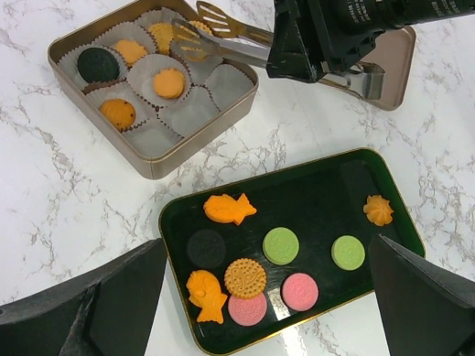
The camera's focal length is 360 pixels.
To line up sideways with the tan dotted cookie @ 244,278, should the gripper move to the left or to the right?
Answer:
left
is the round orange cookie @ 169,80 close enough for the fingertips if they can only reach 200 mm? Answer yes or no.
Answer:
no
In comparison with the tan dotted cookie @ 244,278, is the black tray @ 316,198 positioned left or right in the photo?
Answer:
right
If the robot picked up the tan dotted cookie @ 244,278, which way would it have to carry it in the image to reach the round orange cookie @ 169,80, down or up?
Answer:
up
Picture-wise, does getting the tan dotted cookie @ 244,278 to the black tray @ 316,198 require moving it down or up?
Answer:
up
